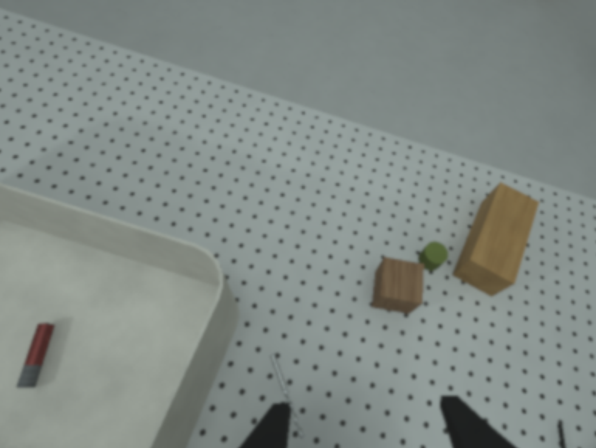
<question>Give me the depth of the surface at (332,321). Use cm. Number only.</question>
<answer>30.2</answer>
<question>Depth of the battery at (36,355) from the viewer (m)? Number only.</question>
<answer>0.279</answer>
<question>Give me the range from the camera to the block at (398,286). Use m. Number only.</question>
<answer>0.281</answer>
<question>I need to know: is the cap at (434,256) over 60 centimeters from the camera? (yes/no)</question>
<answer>No.</answer>
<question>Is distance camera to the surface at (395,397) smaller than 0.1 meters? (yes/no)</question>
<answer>No.</answer>
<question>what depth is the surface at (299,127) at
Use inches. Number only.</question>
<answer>16.0</answer>
